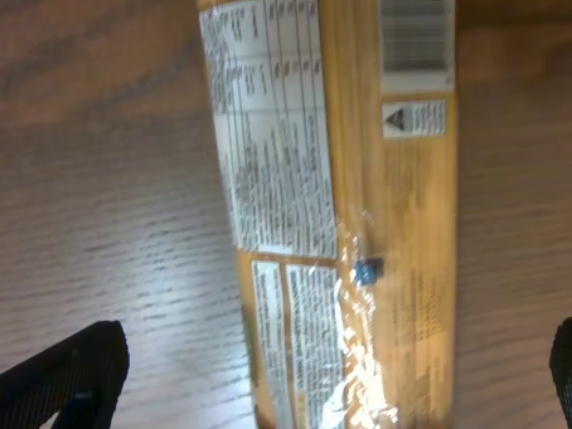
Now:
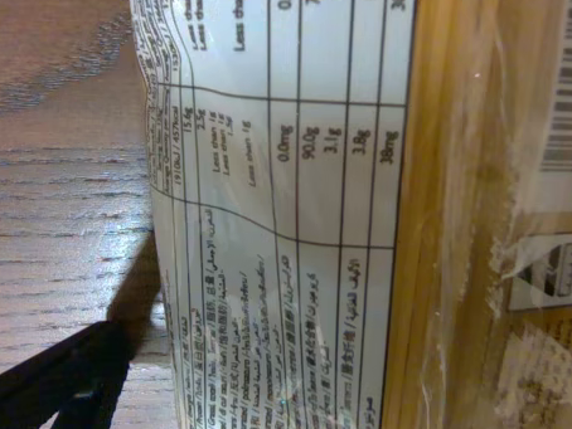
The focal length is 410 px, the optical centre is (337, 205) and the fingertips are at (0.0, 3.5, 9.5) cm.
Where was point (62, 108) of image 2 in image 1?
[158, 92]
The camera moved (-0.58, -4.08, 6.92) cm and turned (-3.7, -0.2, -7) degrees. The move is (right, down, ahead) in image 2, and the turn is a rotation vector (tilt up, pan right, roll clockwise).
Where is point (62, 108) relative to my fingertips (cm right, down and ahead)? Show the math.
Same point in image 1: (158, 92)
Lens distortion: small
With the camera's turn undone = (158, 92) rotated by (3.7, 0.2, 7) degrees = (173, 42)
Parallax in x = 173 − 62 = 111 px
Pixels from centre = 173 − 337 = -164 px
Depth = (focal length × move right − pixels from centre × move ahead) ÷ parallax = (410 × (-0.58) − (-164) × 6.92) ÷ 111 = (-237.8 − (-1134.88)) ÷ 111 = 897.08 ÷ 111 = 8.1 cm
Right of the camera = (x − centre x) × depth ÷ focal length = (62 − 337) × 8.1 ÷ 410 = -5.4 cm
Down from the camera = (y − centre y) × depth ÷ focal length = (108 − 205) × 8.1 ÷ 410 = -1.9 cm
Offset = (right, down, depth) − fingertips = (-5.4, -1.9, 8.1) − (0.0, 3.5, 9.5) = (-5.4, -5.4, -1.4) cm
Between the fingers? no
